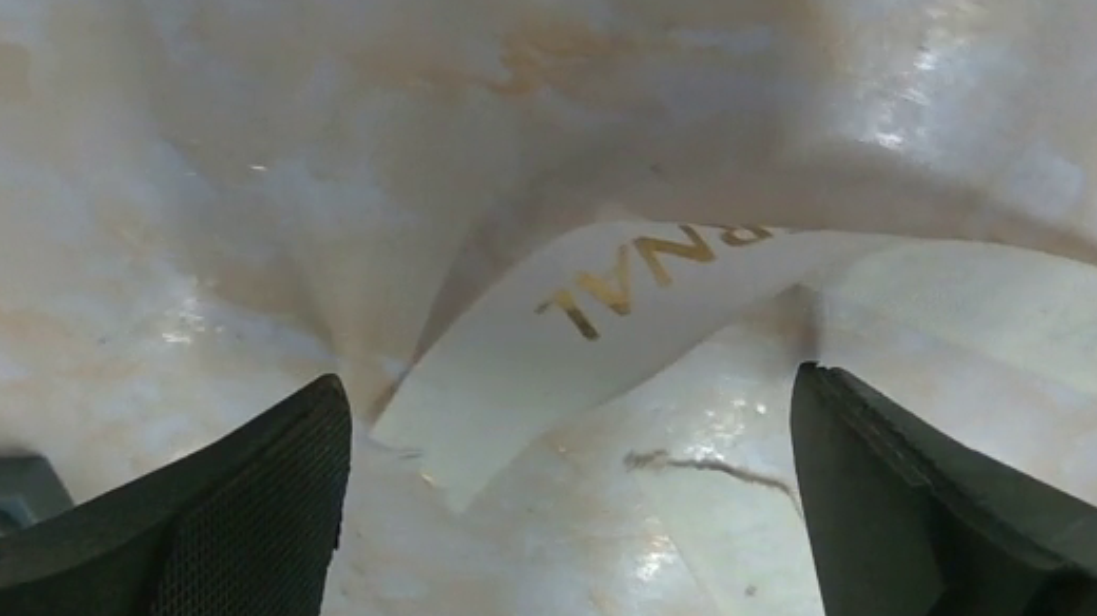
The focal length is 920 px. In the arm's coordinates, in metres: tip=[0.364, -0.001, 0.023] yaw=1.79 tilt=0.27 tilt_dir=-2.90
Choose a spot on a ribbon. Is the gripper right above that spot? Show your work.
Ribbon: pixel (602, 321)
Going straight down, the gripper lands at: (582, 365)
Gap right in the picture ≈ 0.003 m
Gap up in the picture ≈ 0.010 m
Picture right, in the arm's axes = (cos(yaw), sin(yaw)) = (cos(1.79), sin(1.79)) = (-0.217, 0.976)
Picture up, in the arm's axes = (-sin(yaw), cos(yaw)) = (-0.976, -0.217)
Move = gap right × picture right + gap up × picture up = 0.003 × (-0.217, 0.976) + 0.010 × (-0.976, -0.217) = (-0.010, 0.001) m
Goal = tip + move = (0.364, -0.001) + (-0.010, 0.001) = (0.354, 0.000) m
Distance to move = √((-0.010)² + 0.001²) = 0.010 m
Lined up (within 0.02 m)? 0.010 < 0.02, so yes
